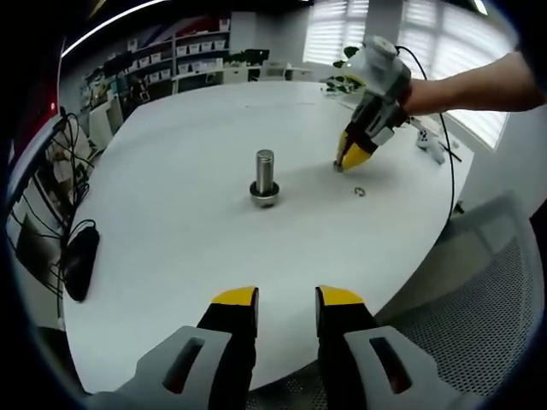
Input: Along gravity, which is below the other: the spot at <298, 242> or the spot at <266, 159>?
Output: The spot at <298, 242> is lower.
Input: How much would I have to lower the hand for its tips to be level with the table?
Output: The drop is 41 mm.
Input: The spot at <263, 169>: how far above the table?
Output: Its height is 52 mm.
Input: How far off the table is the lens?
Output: The camera is at 167 mm.
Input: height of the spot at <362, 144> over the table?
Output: Its height is 67 mm.
